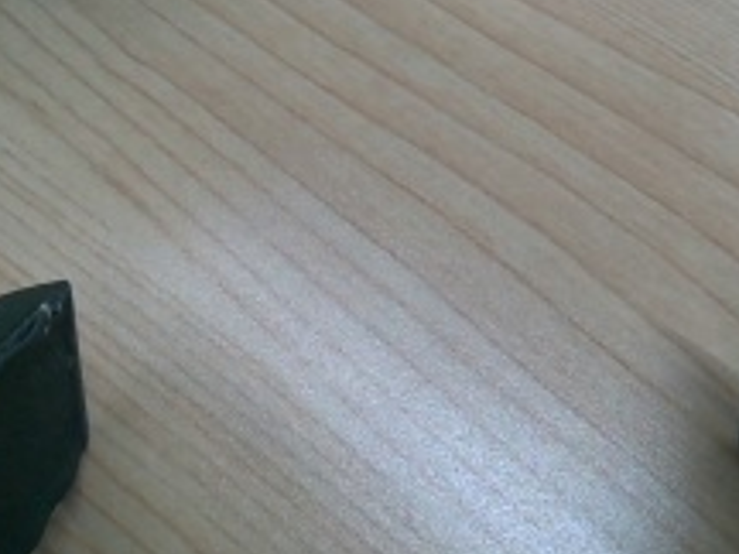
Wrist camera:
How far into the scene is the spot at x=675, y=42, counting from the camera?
Approx. 0.134 m.
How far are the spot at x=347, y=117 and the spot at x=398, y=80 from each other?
Approx. 0.012 m.
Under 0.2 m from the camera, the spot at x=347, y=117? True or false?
True.
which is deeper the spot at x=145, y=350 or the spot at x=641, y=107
The spot at x=641, y=107.
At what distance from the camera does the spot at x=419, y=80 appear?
Approx. 0.129 m.
